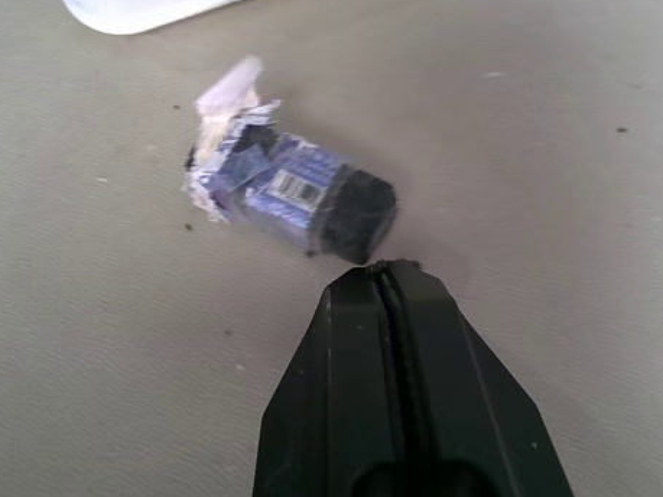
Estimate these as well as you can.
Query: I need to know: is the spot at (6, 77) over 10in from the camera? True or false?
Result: false
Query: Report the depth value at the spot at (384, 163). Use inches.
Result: 4.6
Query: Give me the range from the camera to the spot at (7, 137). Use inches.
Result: 5.0
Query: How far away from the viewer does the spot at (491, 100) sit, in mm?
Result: 122
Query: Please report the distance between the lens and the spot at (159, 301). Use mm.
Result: 110
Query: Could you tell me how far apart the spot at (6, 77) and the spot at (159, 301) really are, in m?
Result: 0.072
